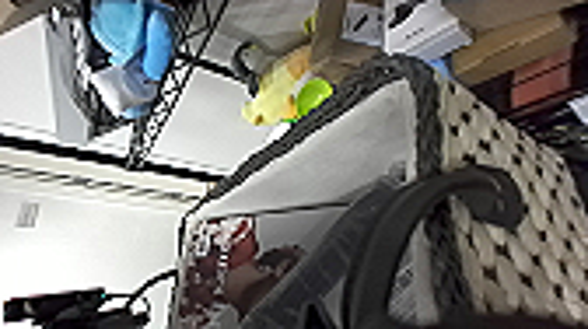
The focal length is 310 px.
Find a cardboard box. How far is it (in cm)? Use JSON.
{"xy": [505, 47], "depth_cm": 29.8}
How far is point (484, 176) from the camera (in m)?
0.12
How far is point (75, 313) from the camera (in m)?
0.39
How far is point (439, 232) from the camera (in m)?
0.13
